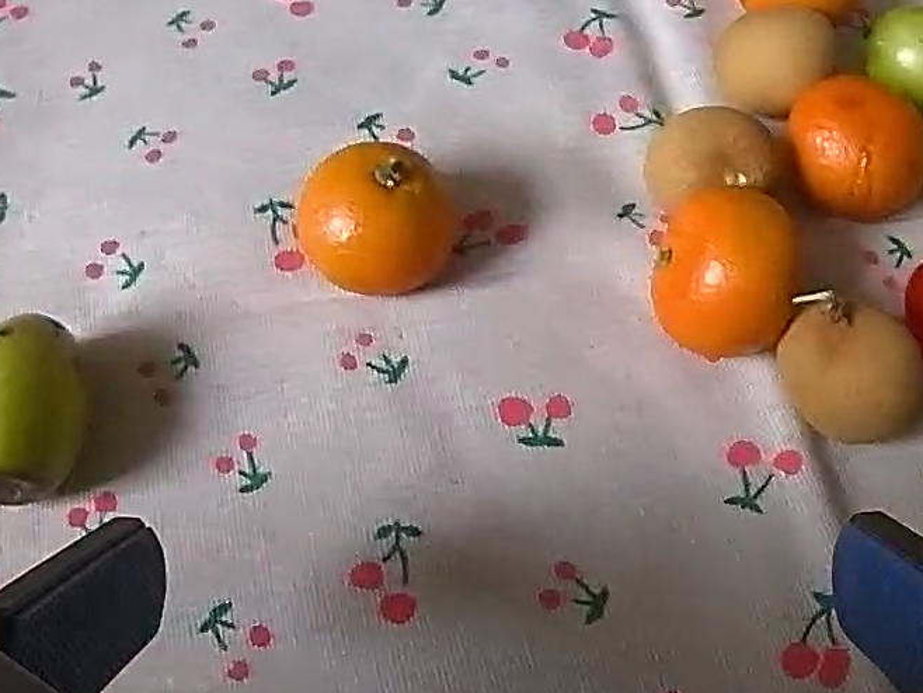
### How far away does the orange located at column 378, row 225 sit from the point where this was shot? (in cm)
19.6

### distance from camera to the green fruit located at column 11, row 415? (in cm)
16.8

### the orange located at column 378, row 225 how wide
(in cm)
3.1

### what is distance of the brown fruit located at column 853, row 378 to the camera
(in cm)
18.1

